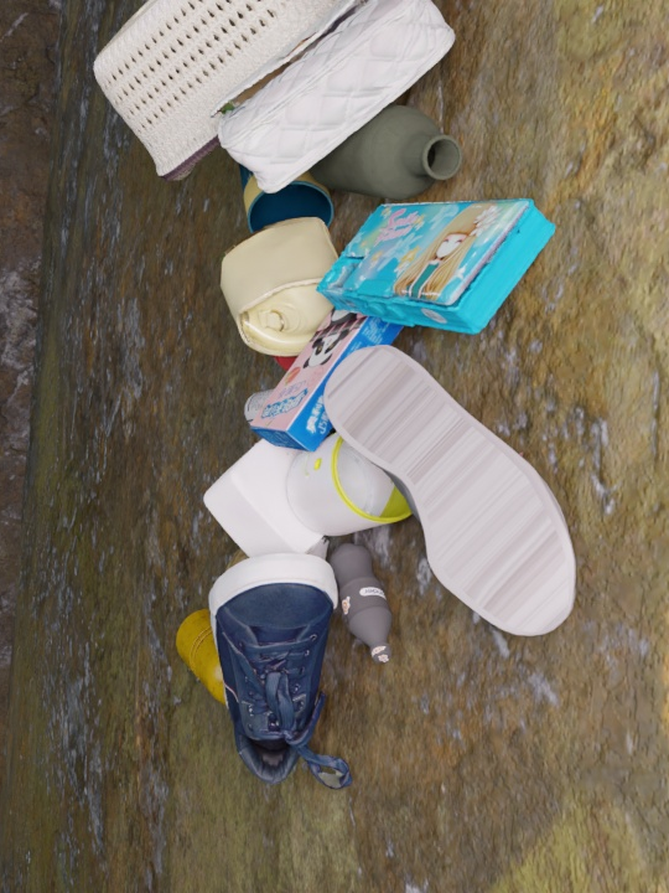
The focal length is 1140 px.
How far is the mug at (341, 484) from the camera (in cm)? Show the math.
Opposite edges: (333, 433), (385, 524)
Actual span ~ 8.3 cm
Span in the image = sqrt((385 - 333)**2 + (524 - 433)**2) = 105 px
Distance = focal length * actual span / span in the image = 1140 * 8.3 / 105 = 90.1 cm
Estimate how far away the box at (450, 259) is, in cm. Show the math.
Opposite edges: (326, 274), (530, 266)
Actual span ~ 14.8 cm
Span in the image = sqrt((530 - 326)**2 + (274 - 266)**2) = 204 px
Distance = focal length * actual span / span in the image = 1140 * 14.8 / 204 = 82.7 cm
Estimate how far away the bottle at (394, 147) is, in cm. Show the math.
Opposite edges: (331, 190), (426, 114)
Actual span ~ 9.6 cm
Span in the image = sqrt((426 - 331)**2 + (190 - 114)**2) = 122 px
Distance = focal length * actual span / span in the image = 1140 * 9.6 / 122 = 89.7 cm
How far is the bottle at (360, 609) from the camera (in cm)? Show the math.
Opposite edges: (344, 542), (382, 662)
Actual span ~ 10.3 cm
Span in the image = sqrt((382 - 344)**2 + (662 - 542)**2) = 126 px
Distance = focal length * actual span / span in the image = 1140 * 10.3 / 126 = 93.2 cm
